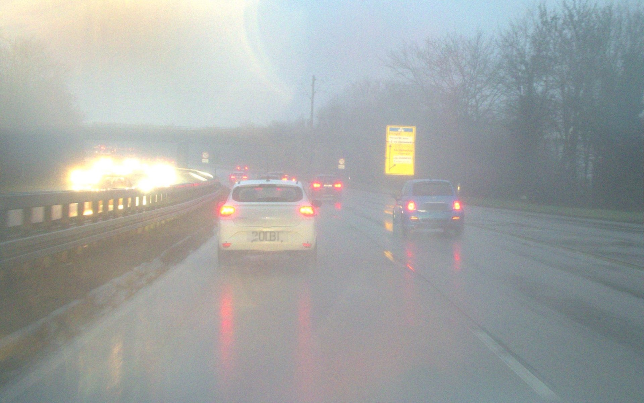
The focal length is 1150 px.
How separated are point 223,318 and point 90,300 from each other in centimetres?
542

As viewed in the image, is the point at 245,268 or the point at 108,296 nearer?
the point at 108,296

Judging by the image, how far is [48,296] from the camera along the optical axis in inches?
529

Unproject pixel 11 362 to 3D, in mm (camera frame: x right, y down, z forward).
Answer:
(-2461, 1309, 9180)

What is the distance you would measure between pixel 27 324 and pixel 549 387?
5.16 m

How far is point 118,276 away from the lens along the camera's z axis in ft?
53.1

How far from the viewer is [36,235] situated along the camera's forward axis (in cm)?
1592

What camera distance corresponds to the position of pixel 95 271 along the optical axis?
1685 cm

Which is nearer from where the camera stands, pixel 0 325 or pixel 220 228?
pixel 0 325

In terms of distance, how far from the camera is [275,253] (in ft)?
60.9

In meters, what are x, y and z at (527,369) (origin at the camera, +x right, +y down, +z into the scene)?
(1.68, 1.38, 9.32)

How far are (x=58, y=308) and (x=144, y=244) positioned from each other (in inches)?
451

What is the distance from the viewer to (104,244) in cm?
2150

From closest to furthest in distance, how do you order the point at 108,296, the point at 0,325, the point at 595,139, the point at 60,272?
the point at 0,325 < the point at 108,296 < the point at 60,272 < the point at 595,139

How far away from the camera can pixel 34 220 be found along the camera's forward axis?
15.9m

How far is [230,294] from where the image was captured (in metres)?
18.5

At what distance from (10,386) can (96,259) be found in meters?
11.3

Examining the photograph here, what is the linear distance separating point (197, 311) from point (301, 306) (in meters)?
1.70

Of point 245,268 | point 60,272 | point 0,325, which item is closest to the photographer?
point 0,325

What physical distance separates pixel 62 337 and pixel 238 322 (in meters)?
7.64

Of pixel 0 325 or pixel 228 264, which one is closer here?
pixel 0 325

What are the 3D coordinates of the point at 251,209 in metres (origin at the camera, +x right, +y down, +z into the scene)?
(-1.11, 0.20, 18.68)

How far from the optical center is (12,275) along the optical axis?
14.6 meters
